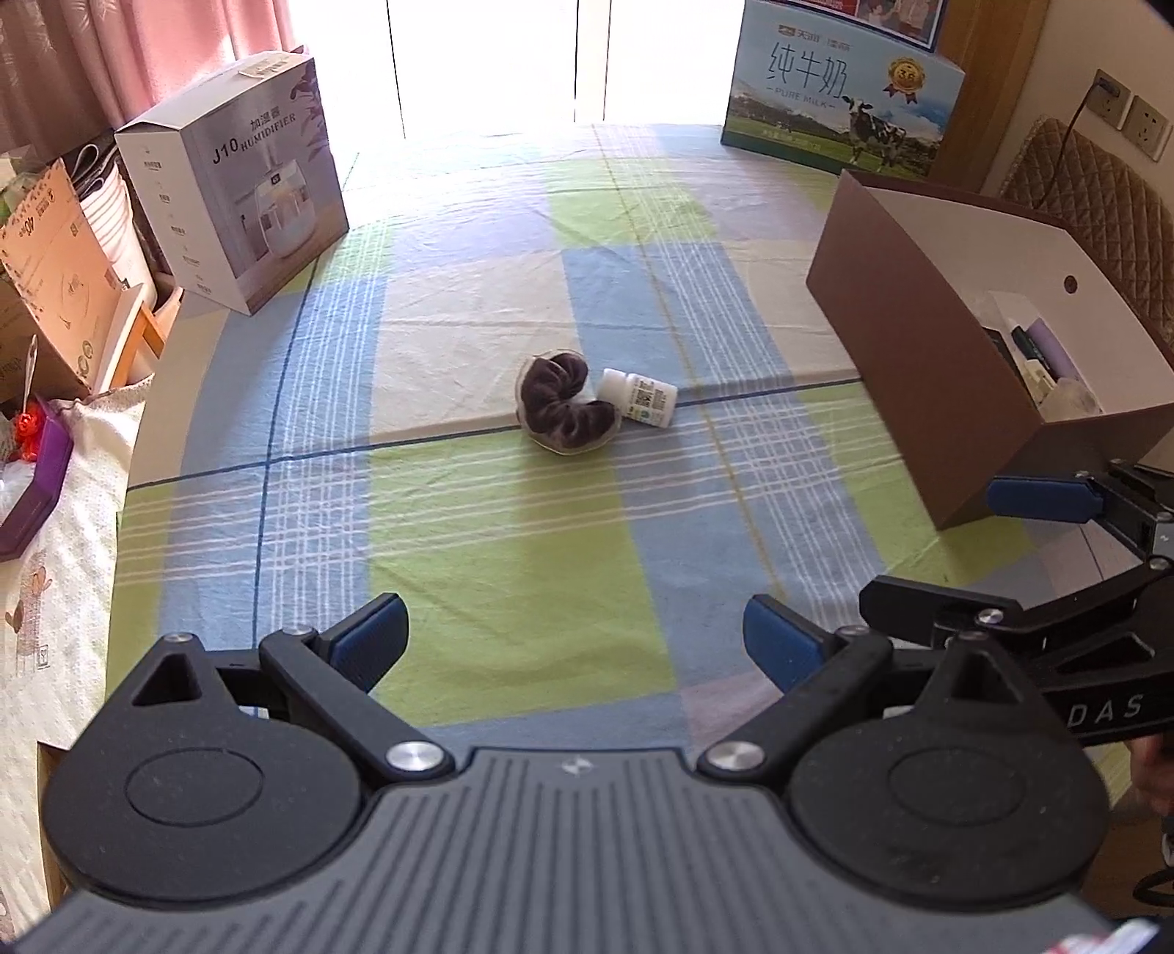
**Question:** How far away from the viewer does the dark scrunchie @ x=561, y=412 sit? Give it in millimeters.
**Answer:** 297

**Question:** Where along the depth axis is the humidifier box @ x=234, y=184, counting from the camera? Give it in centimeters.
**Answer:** 29.5

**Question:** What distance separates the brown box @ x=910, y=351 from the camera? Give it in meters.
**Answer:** 0.298

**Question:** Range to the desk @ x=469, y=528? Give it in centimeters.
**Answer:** 29.1

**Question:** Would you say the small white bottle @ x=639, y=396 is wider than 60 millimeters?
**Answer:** No

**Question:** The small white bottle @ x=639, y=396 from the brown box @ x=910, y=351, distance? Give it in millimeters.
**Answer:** 181

